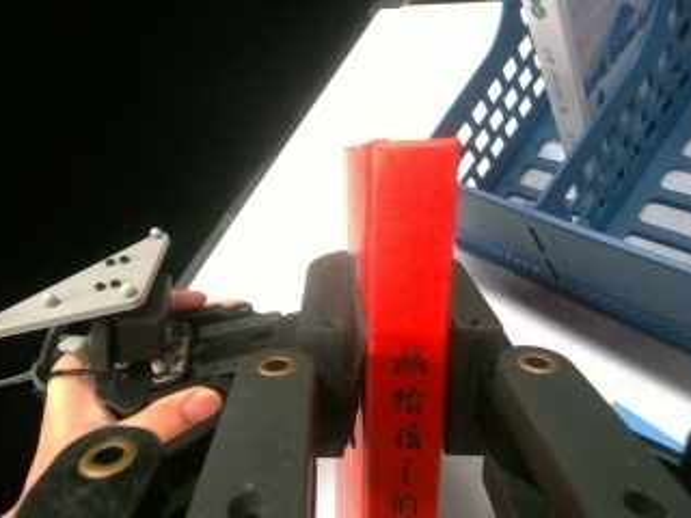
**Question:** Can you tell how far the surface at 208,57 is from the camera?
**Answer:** 124 cm

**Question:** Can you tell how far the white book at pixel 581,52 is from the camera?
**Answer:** 20 cm

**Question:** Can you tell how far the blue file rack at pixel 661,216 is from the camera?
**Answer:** 27 cm

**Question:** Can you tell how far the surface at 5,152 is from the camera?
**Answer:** 100 cm

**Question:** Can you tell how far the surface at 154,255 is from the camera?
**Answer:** 23 cm

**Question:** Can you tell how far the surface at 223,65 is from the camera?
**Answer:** 128 cm

